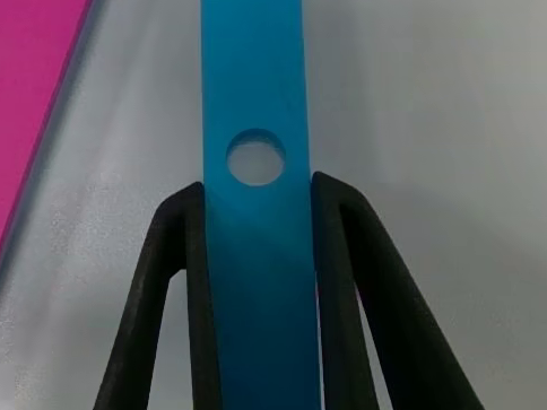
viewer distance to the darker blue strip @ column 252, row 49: 5in.
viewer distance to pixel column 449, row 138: 6in.
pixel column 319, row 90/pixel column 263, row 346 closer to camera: Pixel column 263, row 346.
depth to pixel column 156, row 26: 6in.
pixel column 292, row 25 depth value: 5in.
